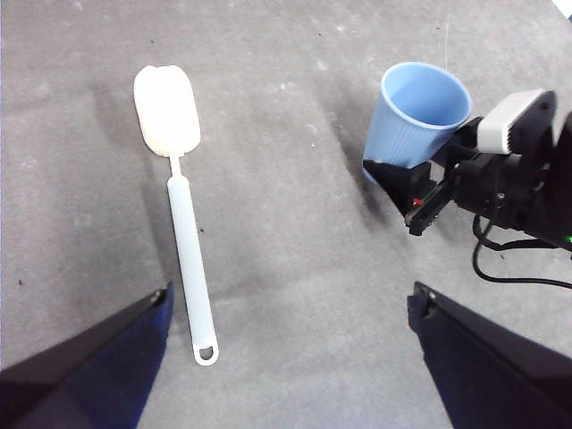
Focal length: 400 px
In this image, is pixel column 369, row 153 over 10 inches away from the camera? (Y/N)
Y
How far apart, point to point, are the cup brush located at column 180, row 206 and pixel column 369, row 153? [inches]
roughly 7.6 inches
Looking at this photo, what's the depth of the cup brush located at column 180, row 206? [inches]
Roughly 14.1 inches from the viewpoint.
